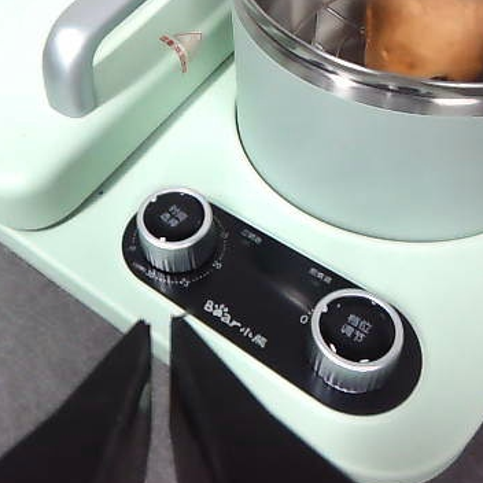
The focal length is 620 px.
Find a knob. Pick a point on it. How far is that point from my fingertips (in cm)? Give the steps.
Where the fingertips would meet: pixel (162, 340), depth ~ 12.3 cm
Knob: pixel (356, 327), depth ~ 22.8 cm
Forward = object depth - fingertip depth = 22.8 - 12.3 = 10.5 cm
Right of the fingertips ~ 7.2 cm
Down from the fingertips ~ 2.0 cm
Distance = sqrt(forward**2 + right**2 + down**2) = sqrt(10.5**2 + 7.2**2 + 2.0**2) = 12.9 cm
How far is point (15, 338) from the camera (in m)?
0.321
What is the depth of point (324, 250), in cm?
26.8
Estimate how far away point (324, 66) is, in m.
0.213
